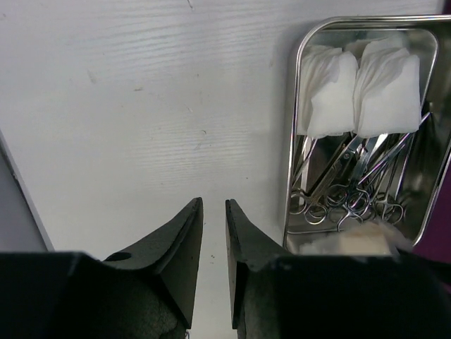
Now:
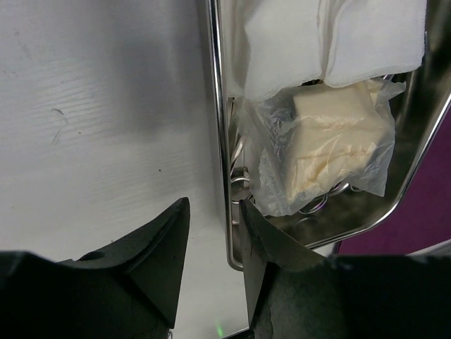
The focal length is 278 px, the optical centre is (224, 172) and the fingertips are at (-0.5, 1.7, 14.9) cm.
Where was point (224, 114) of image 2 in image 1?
[293, 145]
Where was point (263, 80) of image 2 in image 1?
[318, 127]
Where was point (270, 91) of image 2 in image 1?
[322, 134]
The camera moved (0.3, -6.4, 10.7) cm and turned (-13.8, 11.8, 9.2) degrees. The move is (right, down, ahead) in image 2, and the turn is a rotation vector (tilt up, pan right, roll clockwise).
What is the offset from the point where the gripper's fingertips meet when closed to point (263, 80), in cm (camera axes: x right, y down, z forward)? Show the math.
Match in image 1: (318, 127)
Lens distortion: small
Corrected for the turn = (318, 127) rotated by (13.8, -11.8, -9.2) degrees = (248, 47)
Shift in y = 47 - 80 = -33 px
Pixels from centre = 47 - 172 = -125 px
Depth = (focal length * move down - pixels from centre * move ahead) / shift = (278 * (-6.4) - (-125) * 10.7) / (-33) = (-1779.2 - (-1337.5)) / (-33) = -441.7 / (-33) = 13.4 cm
Right of the camera = (x - centre x) * depth / focal length = (263 - 224) * 13.4 / 278 = 1.9 cm
Down from the camera = (y - centre y) * depth / focal length = (80 - 172) * 13.4 / 278 = -4.4 cm
From the fingertips = (right, down, depth) - fingertips = (1.9, -4.4, 13.4) - (-0.5, 1.7, 14.9) = (2.4, -6.1, -1.5) cm
Would the fingertips close on that exact spot? no
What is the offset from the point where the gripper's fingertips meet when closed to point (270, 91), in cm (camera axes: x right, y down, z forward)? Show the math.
Match in image 1: (322, 134)
Lens distortion: small
Corrected for the turn = (322, 134) rotated by (13.8, -11.8, -9.2) degrees = (253, 54)
Shift in y = 54 - 91 = -37 px
Pixels from centre = 54 - 172 = -118 px
Depth = (focal length * move down - pixels from centre * move ahead) / shift = (278 * (-6.4) - (-118) * 10.7) / (-37) = (-1779.2 - (-1262.6)) / (-37) = -516.6 / (-37) = 14.0 cm
Right of the camera = (x - centre x) * depth / focal length = (270 - 224) * 14.0 / 278 = 2.3 cm
Down from the camera = (y - centre y) * depth / focal length = (91 - 172) * 14.0 / 278 = -4.1 cm
From the fingertips = (right, down, depth) - fingertips = (2.3, -4.1, 14.0) - (-0.5, 1.7, 14.9) = (2.8, -5.8, -0.9) cm
Would the fingertips close on that exact spot? no
